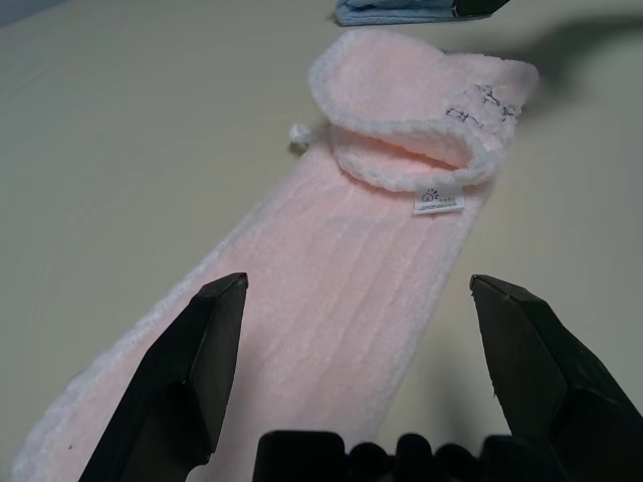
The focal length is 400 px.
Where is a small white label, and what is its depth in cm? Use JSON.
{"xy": [443, 200], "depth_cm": 22.4}
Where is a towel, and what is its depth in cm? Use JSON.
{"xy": [347, 270], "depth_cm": 20.7}
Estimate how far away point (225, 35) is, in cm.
50.3
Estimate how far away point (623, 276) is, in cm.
18.0
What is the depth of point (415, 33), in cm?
40.3
